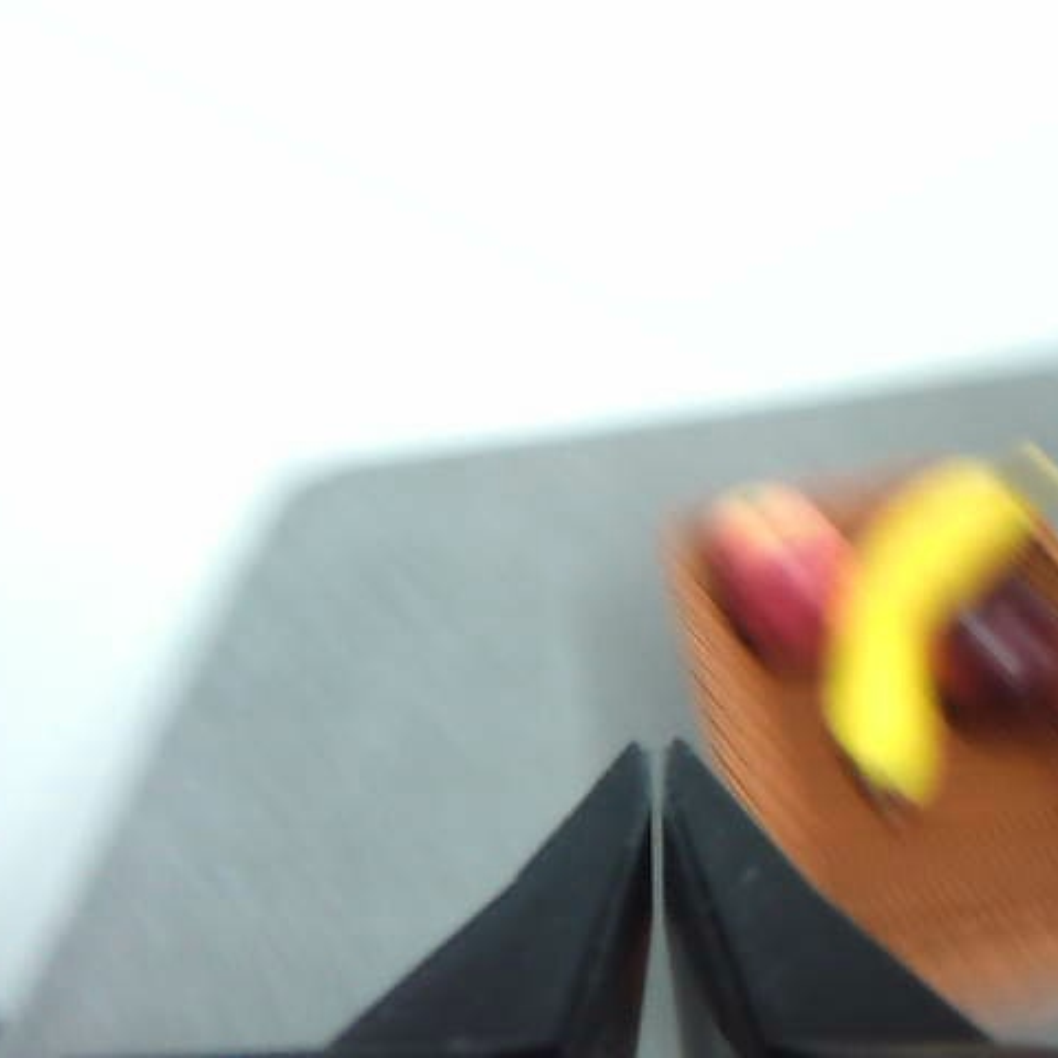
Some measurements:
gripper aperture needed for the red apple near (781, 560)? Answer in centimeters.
6.5 cm

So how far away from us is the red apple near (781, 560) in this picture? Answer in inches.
19.5 in

